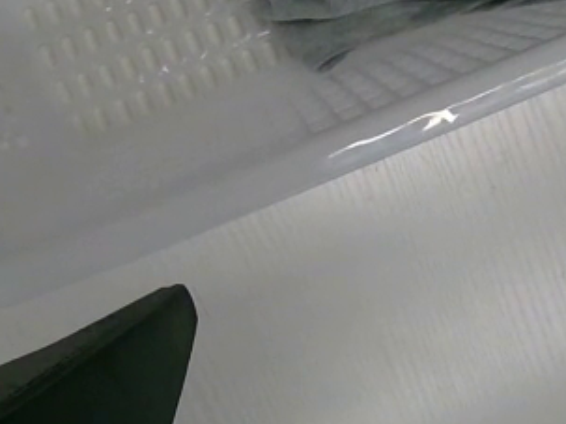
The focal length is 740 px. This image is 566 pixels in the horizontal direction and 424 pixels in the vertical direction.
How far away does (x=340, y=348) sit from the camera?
0.34 metres

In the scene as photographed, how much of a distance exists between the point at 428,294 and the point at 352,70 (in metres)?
0.11

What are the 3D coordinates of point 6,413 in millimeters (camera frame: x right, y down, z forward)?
(-31, 23, 90)

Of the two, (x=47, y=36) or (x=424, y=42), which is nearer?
(x=424, y=42)

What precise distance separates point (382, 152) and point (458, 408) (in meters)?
0.17

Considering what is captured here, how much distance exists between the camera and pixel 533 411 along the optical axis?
0.34m

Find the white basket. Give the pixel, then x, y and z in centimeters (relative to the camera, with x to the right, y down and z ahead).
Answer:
(557,71), at (8.7, -4.5, 22.3)

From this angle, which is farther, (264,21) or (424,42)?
(264,21)

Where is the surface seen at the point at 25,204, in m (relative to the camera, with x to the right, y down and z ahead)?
(-0.087, -0.003, 0.271)

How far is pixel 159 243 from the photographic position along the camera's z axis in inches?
8.94

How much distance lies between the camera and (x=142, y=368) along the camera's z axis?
0.13 metres

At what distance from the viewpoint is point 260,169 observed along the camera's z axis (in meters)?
0.23

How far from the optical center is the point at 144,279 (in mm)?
333

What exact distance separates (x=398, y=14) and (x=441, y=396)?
17.5 centimetres

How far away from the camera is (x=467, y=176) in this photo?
12.98 inches

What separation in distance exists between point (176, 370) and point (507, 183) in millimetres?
226

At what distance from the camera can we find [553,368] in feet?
1.10
